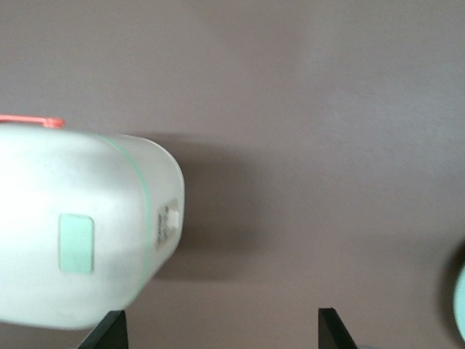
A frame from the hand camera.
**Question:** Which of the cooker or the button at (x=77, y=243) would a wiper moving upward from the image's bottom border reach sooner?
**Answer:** the button

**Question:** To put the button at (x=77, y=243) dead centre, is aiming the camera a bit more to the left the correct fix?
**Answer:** yes

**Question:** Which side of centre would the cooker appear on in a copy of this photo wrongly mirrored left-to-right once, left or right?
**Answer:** right

